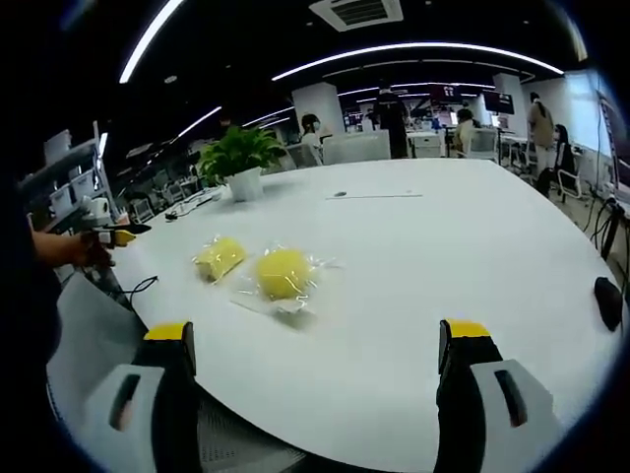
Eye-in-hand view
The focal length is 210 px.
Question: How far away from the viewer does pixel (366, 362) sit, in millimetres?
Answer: approximately 170 mm

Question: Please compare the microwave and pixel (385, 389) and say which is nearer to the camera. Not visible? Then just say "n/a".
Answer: n/a

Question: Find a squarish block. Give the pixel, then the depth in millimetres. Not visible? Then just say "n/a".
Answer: (220, 256), 362 mm

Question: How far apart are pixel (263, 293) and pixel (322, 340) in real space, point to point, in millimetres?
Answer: approximately 131 mm

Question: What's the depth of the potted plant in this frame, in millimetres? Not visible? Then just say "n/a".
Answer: approximately 764 mm

